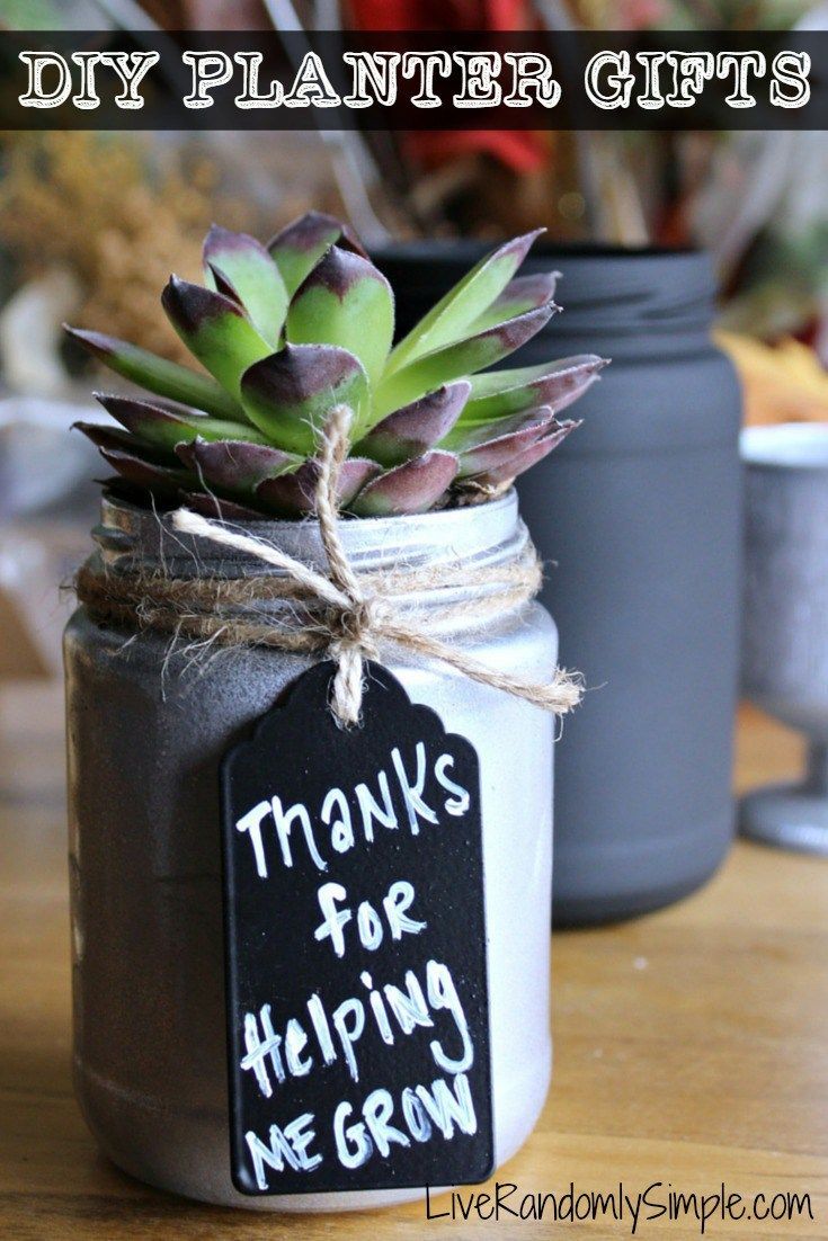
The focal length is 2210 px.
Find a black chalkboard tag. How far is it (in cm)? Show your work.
Location: (356, 948)
Endpoints: (327, 661), (361, 1187)
Apparent size = sqrt((361 - 327)^2 + (1187 - 661)^2) = 527 px
Actual size ≈ 8.8 cm
Distance = focal length * actual size / apparent size = 2210 * 8.8 / 527 = 36.9 cm
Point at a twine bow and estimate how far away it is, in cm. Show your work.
Location: (366, 607)
Endpoints: (177, 510), (563, 711)
Apparent size = sqrt((563 - 177)^2 + (711 - 510)^2) = 435 px
Actual size ≈ 7.2 cm
Distance = focal length * actual size / apparent size = 2210 * 7.2 / 435 = 36.6 cm
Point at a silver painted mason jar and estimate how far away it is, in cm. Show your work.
Location: (179, 860)
Endpoints: (139, 1178), (398, 518)
Apparent size = sqrt((398 - 139)^2 + (1178 - 518)^2) = 709 px
Actual size ≈ 12.2 cm
Distance = focal length * actual size / apparent size = 2210 * 12.2 / 709 = 38.0 cm
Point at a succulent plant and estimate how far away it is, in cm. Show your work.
Location: (332, 357)
Endpoints: (98, 394), (601, 365)
Apparent size = sqrt((601 - 98)^2 + (394 - 365)^2) = 504 px
Actual size ≈ 8.6 cm
Distance = focal length * actual size / apparent size = 2210 * 8.6 / 504 = 37.7 cm
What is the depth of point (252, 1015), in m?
0.37
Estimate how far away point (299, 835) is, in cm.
36.9
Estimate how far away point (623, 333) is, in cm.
49.4
